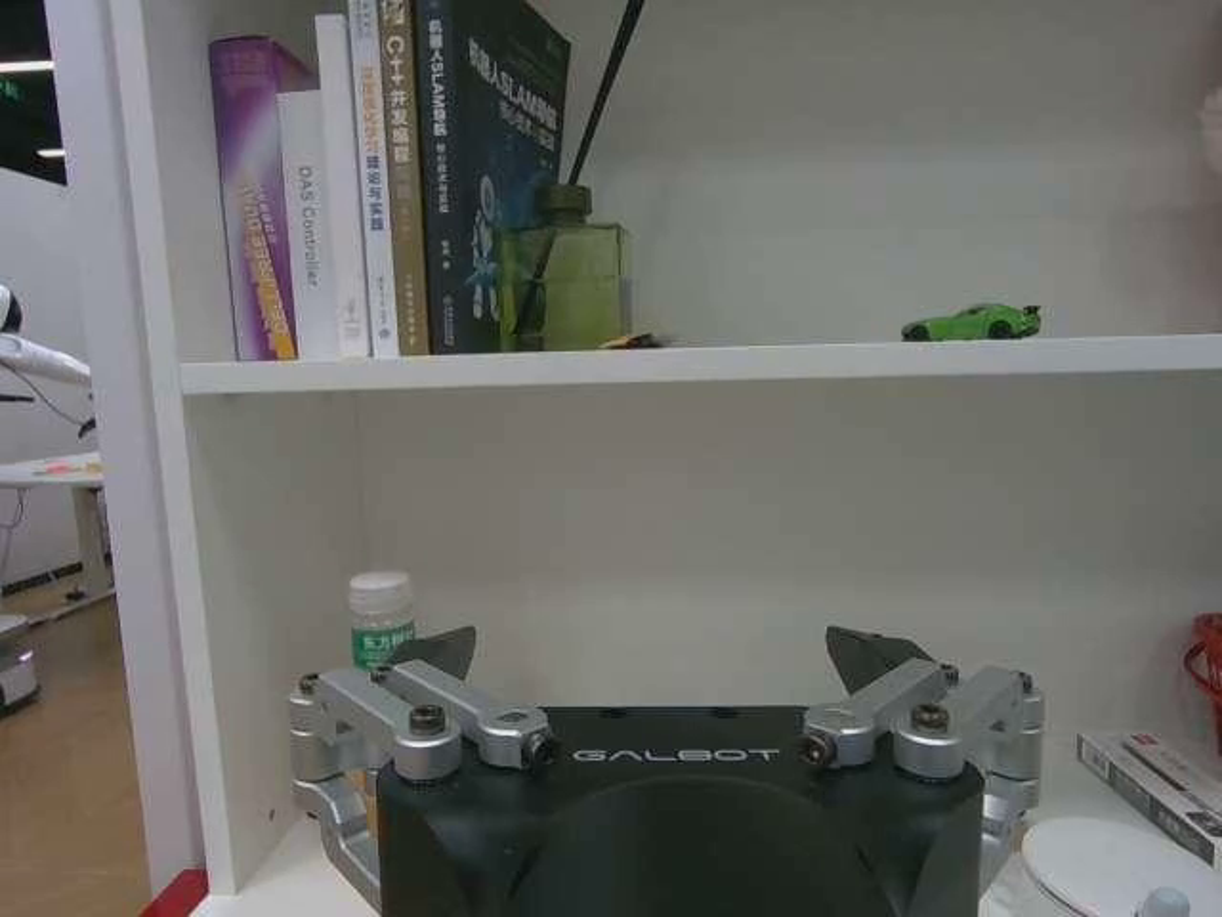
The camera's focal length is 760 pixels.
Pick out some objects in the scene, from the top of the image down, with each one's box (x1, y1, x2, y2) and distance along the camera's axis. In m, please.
book: [416, 0, 571, 353], 0.507 m
book: [380, 0, 430, 355], 0.464 m
book: [349, 0, 401, 357], 0.464 m
book: [315, 15, 370, 359], 0.470 m
book: [210, 36, 315, 361], 0.468 m
book: [277, 90, 340, 361], 0.486 m
green glass bottle: [498, 185, 630, 352], 0.522 m
green toy car: [901, 304, 1041, 342], 0.464 m
white plastic bottle: [349, 571, 414, 671], 0.477 m
book: [1077, 732, 1222, 869], 0.554 m
white round container: [1014, 818, 1222, 917], 0.492 m

